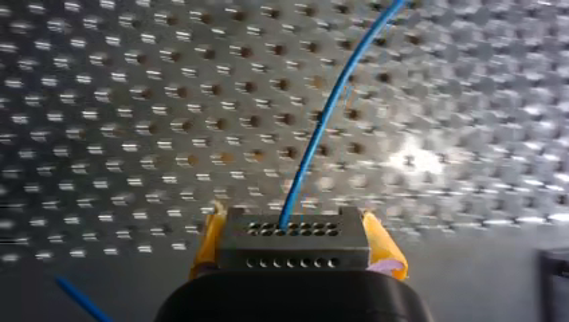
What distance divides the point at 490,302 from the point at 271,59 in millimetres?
196

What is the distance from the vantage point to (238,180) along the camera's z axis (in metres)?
0.238

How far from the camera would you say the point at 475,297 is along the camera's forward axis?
0.246 m

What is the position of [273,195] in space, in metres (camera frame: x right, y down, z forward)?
(-0.008, 0.014, 0.239)

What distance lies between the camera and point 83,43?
23.0cm

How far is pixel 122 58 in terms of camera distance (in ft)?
0.759

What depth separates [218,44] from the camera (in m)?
0.232

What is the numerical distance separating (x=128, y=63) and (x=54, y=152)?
0.066m

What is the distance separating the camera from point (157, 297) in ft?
0.795

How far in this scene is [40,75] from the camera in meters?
0.231

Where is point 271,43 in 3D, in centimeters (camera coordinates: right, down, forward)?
(-0.8, -7.4, 23.3)

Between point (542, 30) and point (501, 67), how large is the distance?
0.108ft

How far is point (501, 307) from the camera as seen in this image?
0.247 metres

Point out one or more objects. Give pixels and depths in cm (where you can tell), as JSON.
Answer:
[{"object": "black connector", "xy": [293, 242]}, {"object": "blue cable", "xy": [322, 126]}, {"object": "perforated table", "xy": [101, 101], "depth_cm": 23.3}]

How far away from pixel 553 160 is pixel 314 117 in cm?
14.5
